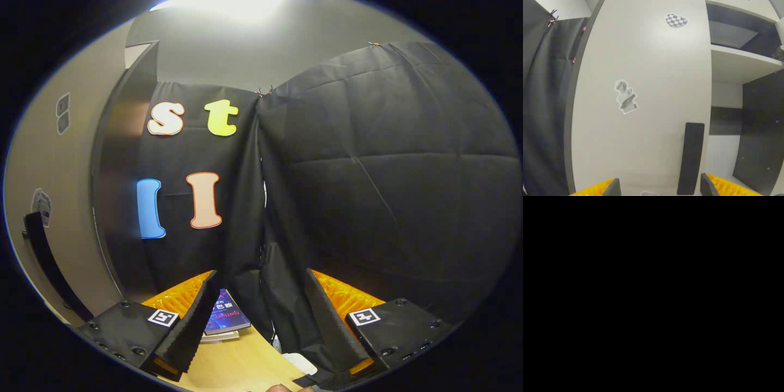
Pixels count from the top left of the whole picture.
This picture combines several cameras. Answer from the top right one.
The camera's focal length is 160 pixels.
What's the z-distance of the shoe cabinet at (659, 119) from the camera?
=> 28.3 cm.
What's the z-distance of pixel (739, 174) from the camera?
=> 49.8 cm.
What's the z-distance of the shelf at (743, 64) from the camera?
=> 36.6 cm.
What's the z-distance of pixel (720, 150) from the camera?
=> 56.0 cm.
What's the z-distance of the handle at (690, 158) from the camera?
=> 23.2 cm.
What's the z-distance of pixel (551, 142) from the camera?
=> 78.8 cm.
